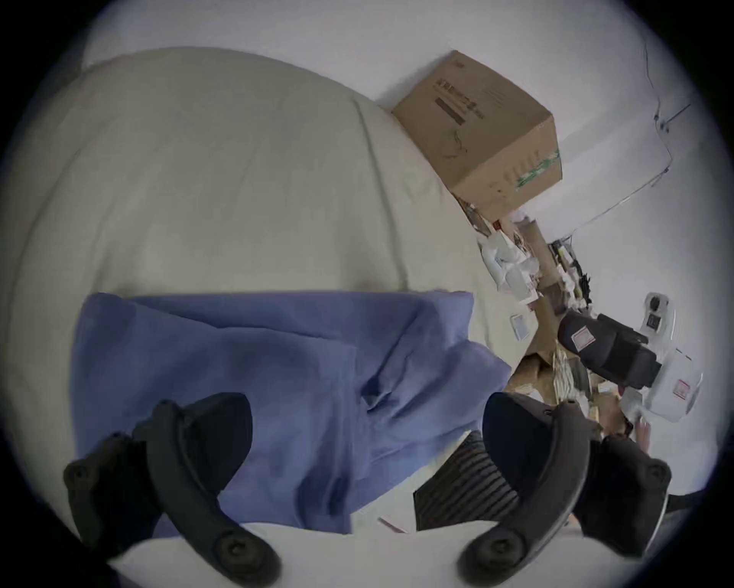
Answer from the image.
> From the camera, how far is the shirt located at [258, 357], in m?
0.136 m
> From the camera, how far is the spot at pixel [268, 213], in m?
0.194 m
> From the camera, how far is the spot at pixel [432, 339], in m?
0.223 m
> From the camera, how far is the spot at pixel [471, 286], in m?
0.432 m
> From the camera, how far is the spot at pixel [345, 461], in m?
0.138 m
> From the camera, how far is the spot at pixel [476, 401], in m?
0.205 m
